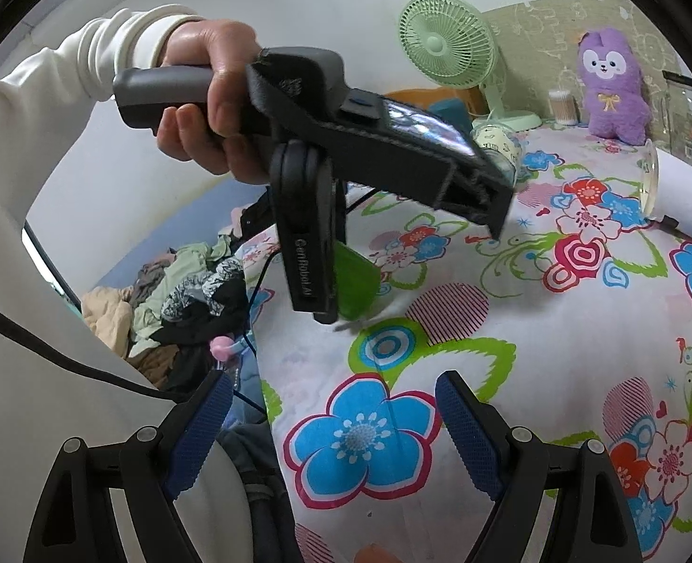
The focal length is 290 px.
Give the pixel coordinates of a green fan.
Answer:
[448,44]

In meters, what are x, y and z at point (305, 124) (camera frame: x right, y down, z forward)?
(-0.015, -0.059, 0.098)

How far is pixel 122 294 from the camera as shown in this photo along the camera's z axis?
109.5 centimetres

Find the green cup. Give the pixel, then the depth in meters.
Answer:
(357, 281), 0.209 meters

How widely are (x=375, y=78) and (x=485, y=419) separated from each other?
3.921 feet

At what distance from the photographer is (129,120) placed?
11.8cm

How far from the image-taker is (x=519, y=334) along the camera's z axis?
151 mm

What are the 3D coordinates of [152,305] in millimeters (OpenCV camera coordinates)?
(-832, 93, 1053)

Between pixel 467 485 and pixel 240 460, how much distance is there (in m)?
0.296

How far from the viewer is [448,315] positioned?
0.191m

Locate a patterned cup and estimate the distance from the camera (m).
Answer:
(500, 143), 0.257 m

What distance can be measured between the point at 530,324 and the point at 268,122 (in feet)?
0.587

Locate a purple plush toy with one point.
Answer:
(611, 82)

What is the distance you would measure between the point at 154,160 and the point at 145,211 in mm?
273

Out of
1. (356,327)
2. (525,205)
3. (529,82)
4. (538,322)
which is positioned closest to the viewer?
(538,322)

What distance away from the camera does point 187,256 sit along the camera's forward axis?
1206mm

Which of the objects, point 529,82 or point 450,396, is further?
point 529,82

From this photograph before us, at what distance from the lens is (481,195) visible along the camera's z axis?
0.371 feet

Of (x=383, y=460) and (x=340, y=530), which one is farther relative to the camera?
(x=383, y=460)

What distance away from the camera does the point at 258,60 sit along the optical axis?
82mm

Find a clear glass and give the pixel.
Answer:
(652,181)

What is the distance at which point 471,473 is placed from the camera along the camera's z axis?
0.072 m
